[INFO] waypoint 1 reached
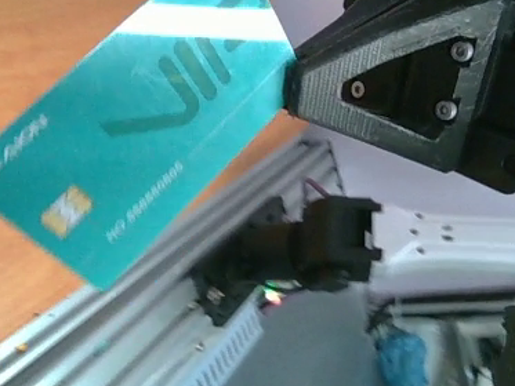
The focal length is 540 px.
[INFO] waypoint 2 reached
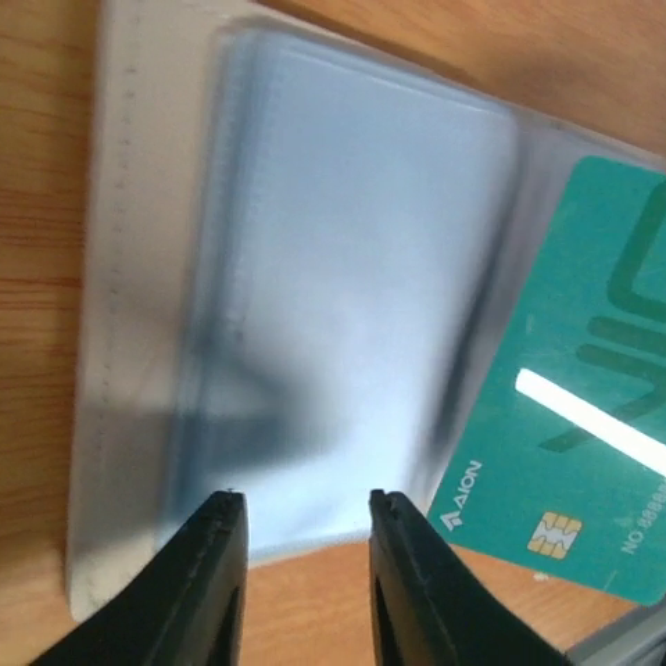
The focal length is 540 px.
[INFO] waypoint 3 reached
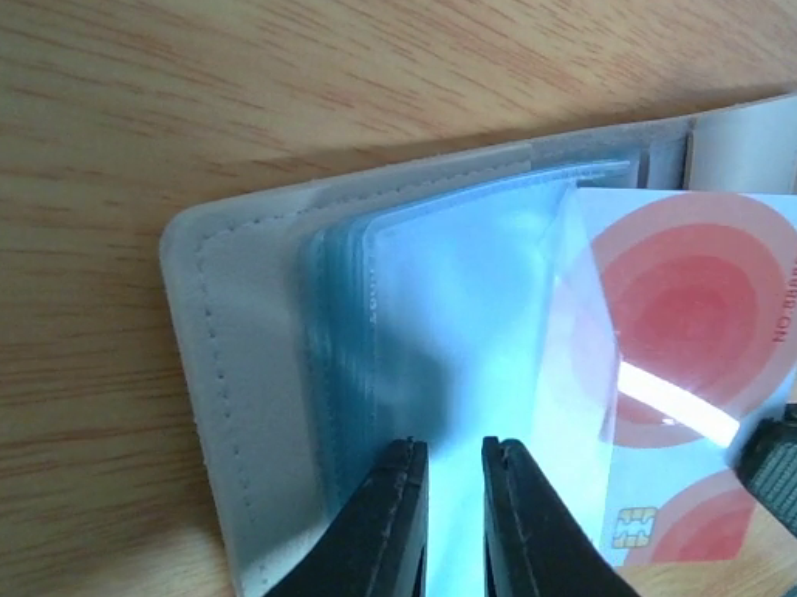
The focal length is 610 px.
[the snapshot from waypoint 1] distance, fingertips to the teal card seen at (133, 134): 55 millimeters.
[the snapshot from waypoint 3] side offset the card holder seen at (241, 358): Left by 28 millimeters.
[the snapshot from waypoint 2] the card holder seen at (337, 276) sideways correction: Right by 5 millimeters.
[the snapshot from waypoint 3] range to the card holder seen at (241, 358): 78 millimeters.
